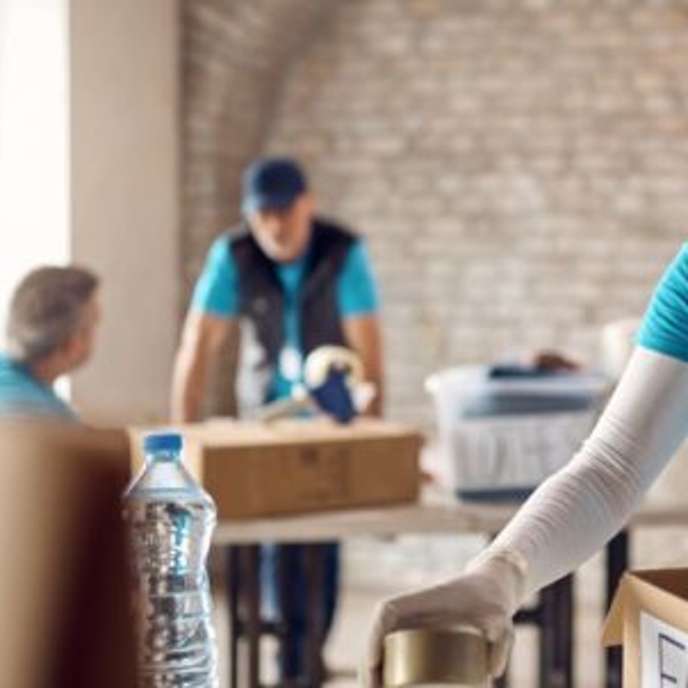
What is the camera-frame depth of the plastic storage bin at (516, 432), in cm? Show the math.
Edge pixels: (424, 387), (609, 387)
True size across the view: about 37.5 cm
Apparent size = 609 - 424 = 185 px
Focal length: about 1560 px
Distance from the camera = focal length * true size / apparent size = 1560 * 37.5 / 185 = 316.2 cm
